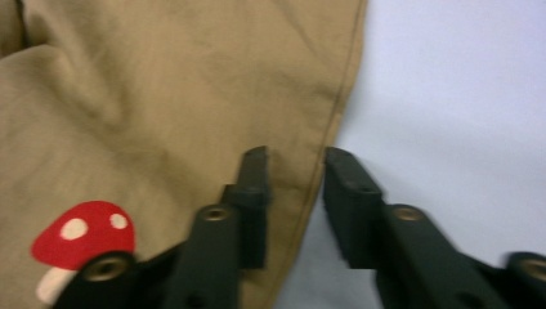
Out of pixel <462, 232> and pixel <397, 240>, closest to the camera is pixel <397, 240>.
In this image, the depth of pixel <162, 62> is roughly 13.2 centimetres.
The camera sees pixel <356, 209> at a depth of 7.4 centimetres.
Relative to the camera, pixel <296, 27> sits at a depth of 13.0 centimetres.
